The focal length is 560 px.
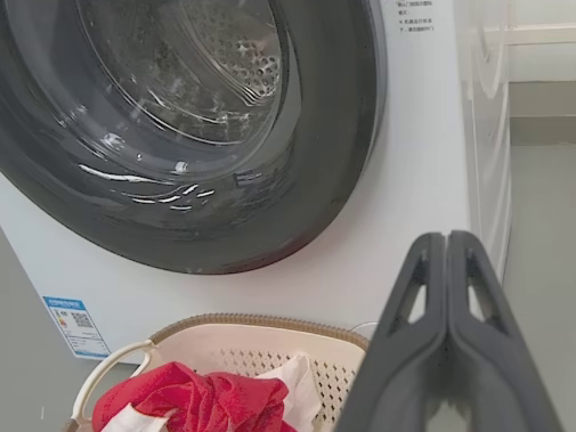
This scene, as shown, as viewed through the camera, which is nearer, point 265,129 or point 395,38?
point 395,38

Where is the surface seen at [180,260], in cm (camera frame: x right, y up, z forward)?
(-10.8, -4.4, 64.1)

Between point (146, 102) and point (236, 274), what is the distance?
212 millimetres

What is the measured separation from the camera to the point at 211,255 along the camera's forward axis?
2.018ft

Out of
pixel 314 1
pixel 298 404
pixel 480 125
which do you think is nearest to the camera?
pixel 314 1

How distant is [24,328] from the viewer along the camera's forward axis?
1.023 m

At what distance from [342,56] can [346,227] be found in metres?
0.195

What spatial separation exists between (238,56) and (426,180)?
0.217m

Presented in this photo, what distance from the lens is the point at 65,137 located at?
0.648 metres

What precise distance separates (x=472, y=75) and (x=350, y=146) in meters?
0.131

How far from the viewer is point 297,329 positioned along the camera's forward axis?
2.150 ft

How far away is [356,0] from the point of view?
1.315 feet

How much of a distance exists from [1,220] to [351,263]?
447 millimetres

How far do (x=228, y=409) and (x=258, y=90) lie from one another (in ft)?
0.966

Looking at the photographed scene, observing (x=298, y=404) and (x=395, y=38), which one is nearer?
(x=395, y=38)

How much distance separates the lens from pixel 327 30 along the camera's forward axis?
0.425 meters

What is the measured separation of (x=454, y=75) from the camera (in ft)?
1.441

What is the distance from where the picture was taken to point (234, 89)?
1.901 ft

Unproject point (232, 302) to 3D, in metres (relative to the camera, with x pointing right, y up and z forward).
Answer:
(-0.061, -0.098, 0.699)

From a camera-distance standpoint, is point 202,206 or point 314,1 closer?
point 314,1

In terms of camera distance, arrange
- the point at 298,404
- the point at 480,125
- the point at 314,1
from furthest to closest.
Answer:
the point at 298,404, the point at 480,125, the point at 314,1

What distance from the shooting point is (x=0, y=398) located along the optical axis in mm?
898

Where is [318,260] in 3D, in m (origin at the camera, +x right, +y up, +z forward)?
(0.032, -0.046, 0.608)
